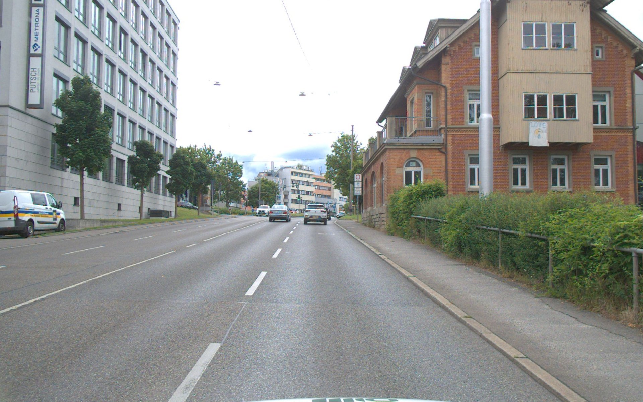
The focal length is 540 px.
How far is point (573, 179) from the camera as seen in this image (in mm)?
28869

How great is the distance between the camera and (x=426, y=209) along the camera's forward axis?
63.6 ft

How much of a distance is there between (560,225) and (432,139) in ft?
66.4

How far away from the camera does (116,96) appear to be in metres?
43.5

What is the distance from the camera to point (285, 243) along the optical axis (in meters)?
20.5

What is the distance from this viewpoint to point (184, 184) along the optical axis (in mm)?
53553

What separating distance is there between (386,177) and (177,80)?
40977 mm

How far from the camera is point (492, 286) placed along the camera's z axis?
32.4 feet

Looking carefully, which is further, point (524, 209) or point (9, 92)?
point (9, 92)

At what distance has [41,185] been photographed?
31401 mm

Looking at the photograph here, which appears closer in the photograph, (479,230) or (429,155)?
(479,230)

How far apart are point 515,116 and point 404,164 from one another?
6087 mm

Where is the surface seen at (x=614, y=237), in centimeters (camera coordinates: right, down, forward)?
(395, 52, 743)

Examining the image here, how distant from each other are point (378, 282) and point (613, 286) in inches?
172

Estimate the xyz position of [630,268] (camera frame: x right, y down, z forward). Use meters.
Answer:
(3.53, 0.79, 6.28)

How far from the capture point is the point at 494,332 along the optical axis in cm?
639

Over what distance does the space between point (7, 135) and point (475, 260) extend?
25.5 metres

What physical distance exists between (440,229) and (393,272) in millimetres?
5528

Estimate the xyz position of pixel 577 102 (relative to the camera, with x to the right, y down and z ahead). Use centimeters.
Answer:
(1294, -469, 2784)

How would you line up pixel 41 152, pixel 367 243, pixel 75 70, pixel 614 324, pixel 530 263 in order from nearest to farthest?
pixel 614 324
pixel 530 263
pixel 367 243
pixel 41 152
pixel 75 70

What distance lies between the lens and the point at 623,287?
23.1ft

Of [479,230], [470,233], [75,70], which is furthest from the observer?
[75,70]
